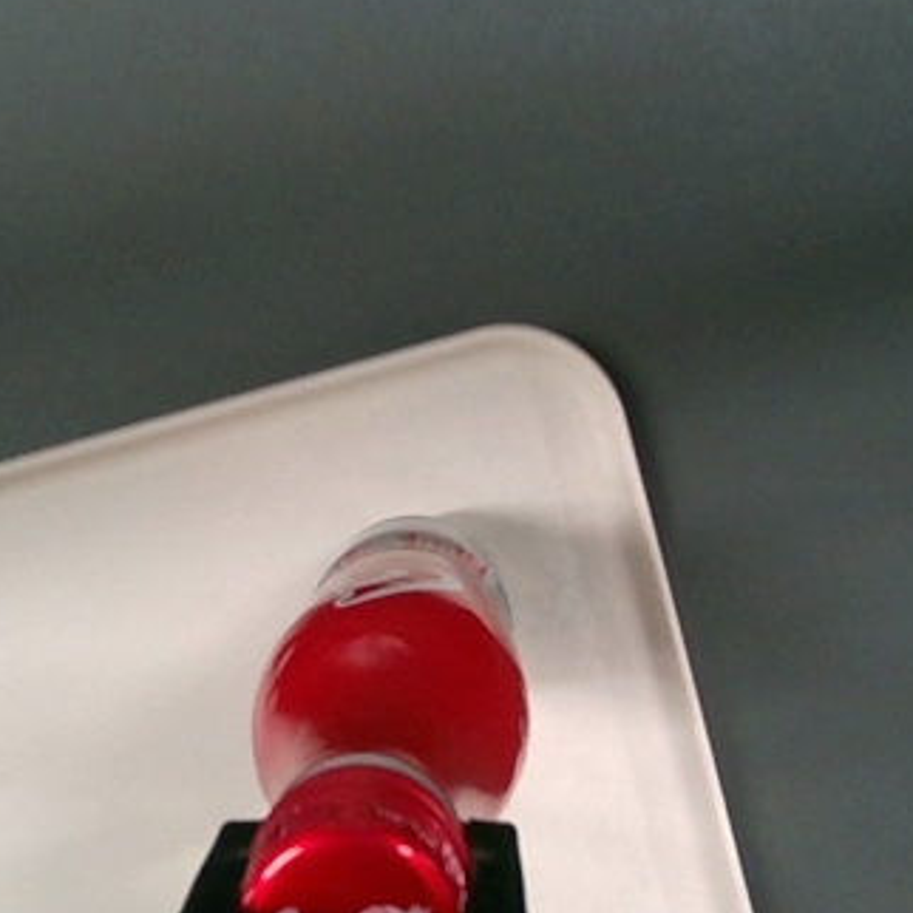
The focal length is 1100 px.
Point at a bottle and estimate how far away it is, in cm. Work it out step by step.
Position in the image: (392, 693)
Endpoints: (254, 727), (498, 811)
Size in pixels = sqrt((498 - 254)^2 + (811 - 727)^2) = 258 px
Physical size ≈ 4.2 cm
Depth = focal length * physical size / size in pixels = 1100 * 4.2 / 258 = 17.9 cm
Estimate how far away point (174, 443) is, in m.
0.31
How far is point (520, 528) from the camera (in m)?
0.30
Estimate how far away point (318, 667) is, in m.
0.17
